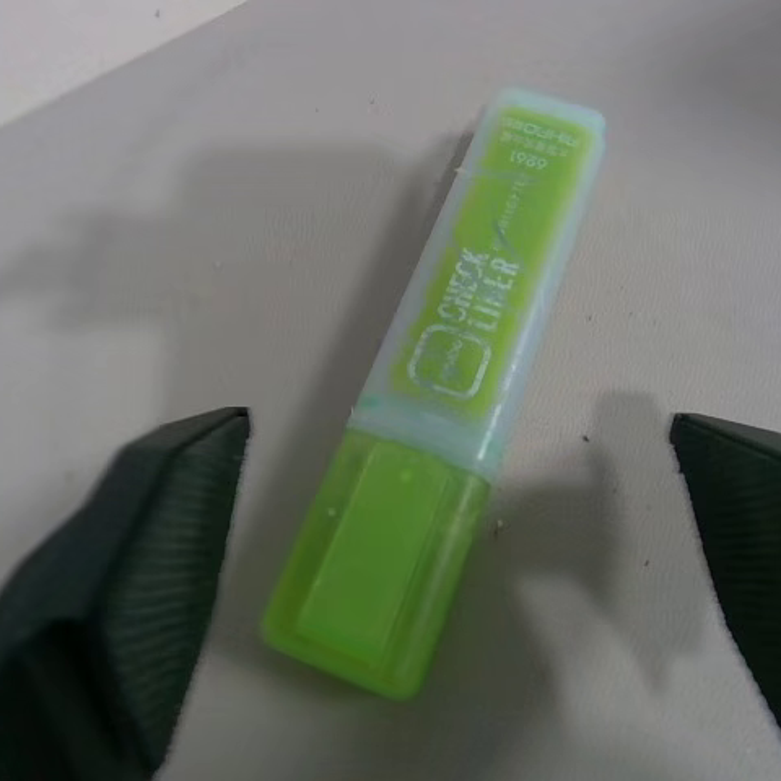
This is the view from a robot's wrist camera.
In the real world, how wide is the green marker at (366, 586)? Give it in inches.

0.9 in

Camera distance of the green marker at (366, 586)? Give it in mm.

88 mm

